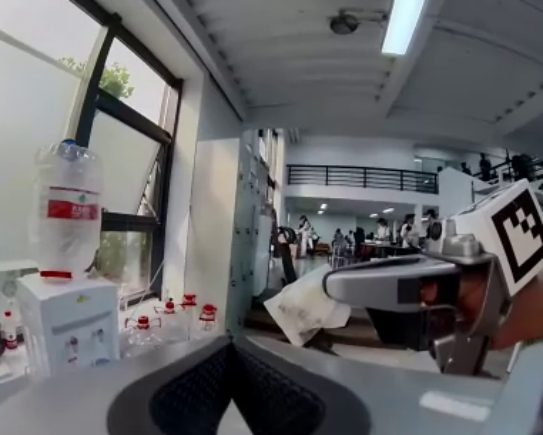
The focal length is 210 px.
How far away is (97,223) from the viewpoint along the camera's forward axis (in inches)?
24.46

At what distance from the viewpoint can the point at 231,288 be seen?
1.716 meters

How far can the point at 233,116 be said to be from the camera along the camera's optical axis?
271.2 cm

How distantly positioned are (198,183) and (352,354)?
7.084ft

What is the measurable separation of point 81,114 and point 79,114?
17 mm

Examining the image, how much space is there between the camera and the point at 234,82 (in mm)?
2402

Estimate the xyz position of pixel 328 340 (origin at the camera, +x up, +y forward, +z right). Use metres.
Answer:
(-1.211, 1.970, 0.605)

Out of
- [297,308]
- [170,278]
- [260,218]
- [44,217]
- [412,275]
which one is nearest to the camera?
[412,275]

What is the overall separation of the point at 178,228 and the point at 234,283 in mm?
687

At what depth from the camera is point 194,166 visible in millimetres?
1794

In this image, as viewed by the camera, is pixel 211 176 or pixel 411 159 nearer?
pixel 211 176

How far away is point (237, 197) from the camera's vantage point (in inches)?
68.40

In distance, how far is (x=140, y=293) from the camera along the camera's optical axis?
161.2 cm

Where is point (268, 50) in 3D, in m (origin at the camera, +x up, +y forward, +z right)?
(1.710, 1.942, 0.027)

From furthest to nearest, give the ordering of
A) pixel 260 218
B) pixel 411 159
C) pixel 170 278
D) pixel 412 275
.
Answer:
pixel 411 159, pixel 260 218, pixel 170 278, pixel 412 275

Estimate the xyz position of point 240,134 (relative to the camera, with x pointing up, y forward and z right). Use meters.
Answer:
(1.204, 3.010, -0.428)

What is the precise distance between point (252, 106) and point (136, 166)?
6.835 feet

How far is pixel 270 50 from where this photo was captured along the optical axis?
76.52 inches

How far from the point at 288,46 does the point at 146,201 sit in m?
2.062

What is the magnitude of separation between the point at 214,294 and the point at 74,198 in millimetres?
1361

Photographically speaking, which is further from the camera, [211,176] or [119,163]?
[211,176]

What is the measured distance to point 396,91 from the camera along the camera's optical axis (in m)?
2.235

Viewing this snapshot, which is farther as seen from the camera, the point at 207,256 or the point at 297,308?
the point at 207,256
